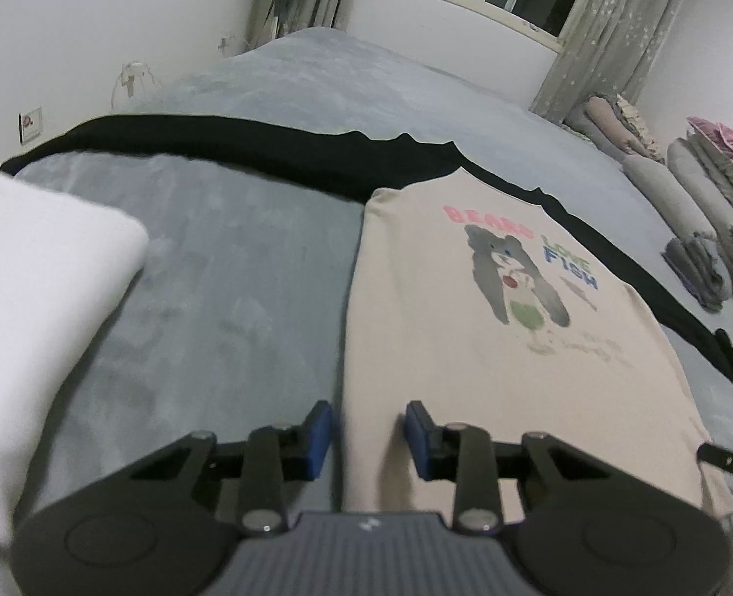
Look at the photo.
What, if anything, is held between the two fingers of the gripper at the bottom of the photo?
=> Nothing, there is a gap between them.
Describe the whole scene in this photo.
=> A long-sleeved shirt with a cream body and black sleeves is spread out on a large grey surface that looks like a bed. Folded or rolled fabrics are piled along the right side, and there are curtains and a window at the back of the room. A dark gripper with two fingers is visible at the bottom of the view.
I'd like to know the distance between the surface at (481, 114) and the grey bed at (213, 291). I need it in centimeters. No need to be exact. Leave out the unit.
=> 89
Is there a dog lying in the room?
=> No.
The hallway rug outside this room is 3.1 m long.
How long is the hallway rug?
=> 3.1 m
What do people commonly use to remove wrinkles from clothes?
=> An iron or a steamer.
